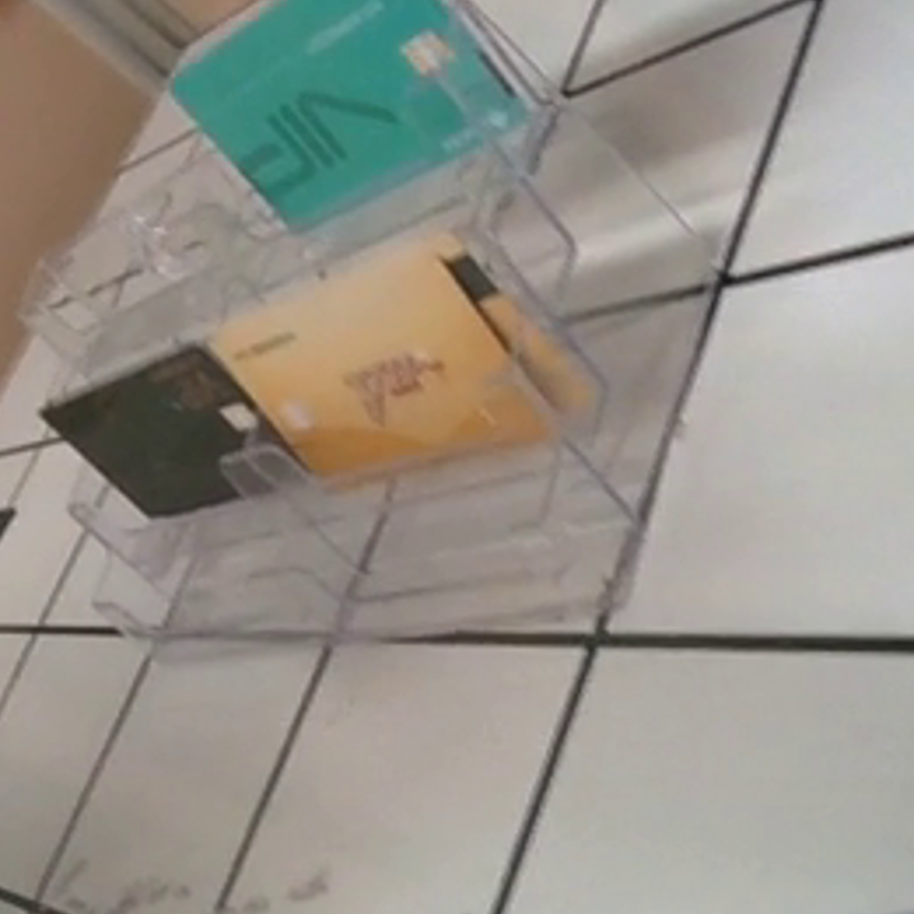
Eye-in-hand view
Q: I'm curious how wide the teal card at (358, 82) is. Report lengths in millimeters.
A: About 50 mm.
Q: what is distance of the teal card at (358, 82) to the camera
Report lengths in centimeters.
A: It's roughly 32.4 cm from the lens.
